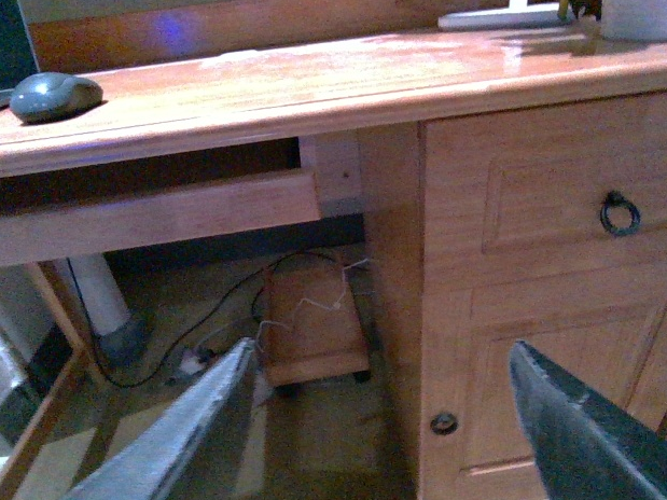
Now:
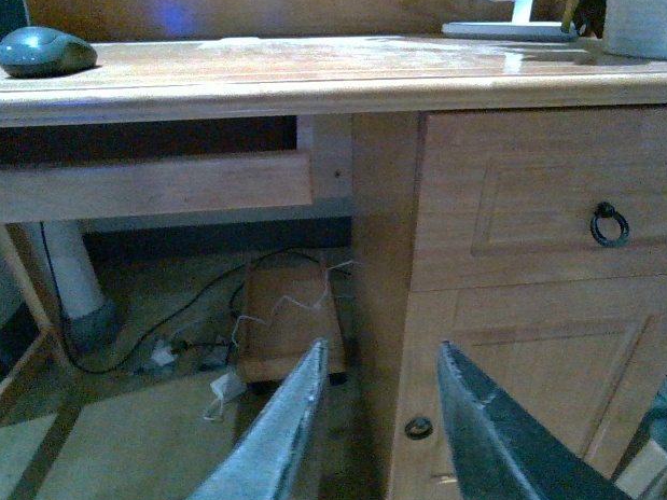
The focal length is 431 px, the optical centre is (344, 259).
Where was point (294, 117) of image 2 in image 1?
[295, 138]
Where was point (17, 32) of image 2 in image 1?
[28, 80]
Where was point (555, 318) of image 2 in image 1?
[572, 308]
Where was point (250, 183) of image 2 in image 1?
[258, 205]
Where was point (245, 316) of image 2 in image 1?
[267, 321]
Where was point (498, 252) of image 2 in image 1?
[508, 249]
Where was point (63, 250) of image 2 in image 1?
[87, 271]
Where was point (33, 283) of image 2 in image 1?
[63, 305]
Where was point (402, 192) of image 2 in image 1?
[408, 196]
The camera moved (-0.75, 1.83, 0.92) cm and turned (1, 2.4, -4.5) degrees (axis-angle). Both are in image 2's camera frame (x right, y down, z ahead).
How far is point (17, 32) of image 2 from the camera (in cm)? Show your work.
Same point in image 1: (28, 80)
Lens distortion: small
Corrected for the turn = (28, 80) rotated by (-1, -2.4, 4.5) degrees = (17, 58)
Parallax in y = 58 - 32 = 26 px
Pixels from centre = 58 - 259 = -201 px
Depth = (focal length * move down - pixels from centre * move ahead) / parallax = (431 * 1.83 - (-201) * 0.92) / 26 = (788.73 - (-184.92)) / 26 = 973.65 / 26 = 37.4 cm
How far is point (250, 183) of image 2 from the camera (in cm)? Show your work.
Same point in image 1: (258, 205)
Lens distortion: small
Corrected for the turn = (258, 205) rotated by (-1, -2.4, 4.5) degrees = (244, 205)
Parallax in y = 205 - 183 = 22 px
Pixels from centre = 205 - 259 = -54 px
Depth = (focal length * move down - pixels from centre * move ahead) / parallax = (431 * 1.83 - (-54) * 0.92) / 22 = (788.73 - (-49.68)) / 22 = 838.41 / 22 = 38.1 cm
